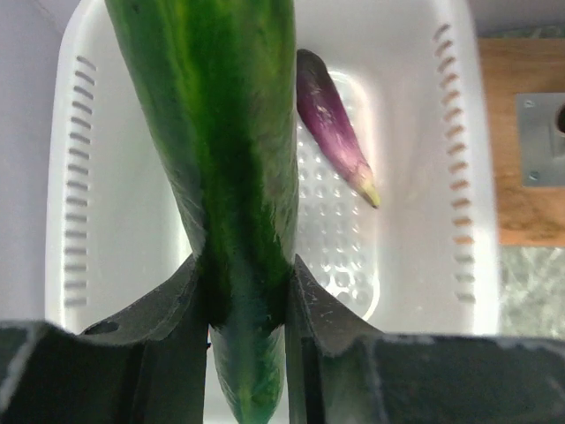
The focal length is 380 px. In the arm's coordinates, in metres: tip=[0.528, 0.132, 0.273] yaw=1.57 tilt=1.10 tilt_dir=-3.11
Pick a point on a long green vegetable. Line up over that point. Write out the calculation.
Long green vegetable: at (207, 49)
Going straight down, the gripper lands at: (252, 259)
Gap right in the picture ≈ 0.003 m
Gap up in the picture ≈ 0.022 m
Picture right, in the arm's axes = (cos(yaw), sin(yaw)) = (cos(1.57), sin(1.57)) = (0.001, 1.000)
Picture up, in the arm's axes = (-sin(yaw), cos(yaw)) = (-1.000, 0.001)
Move = gap right * picture right + gap up * picture up = 0.003 * (0.001, 1.000) + 0.022 * (-1.000, 0.001) = (-0.022, 0.003) m
Target = tip + move = (0.528, 0.132) + (-0.022, 0.003) = (0.506, 0.135) m
Distance to move = sqrt((-0.022)^2 + 0.003^2) = 0.022 m
Lined up to begin with (within 0.02 m)? 0.022 >= 0.02, so no
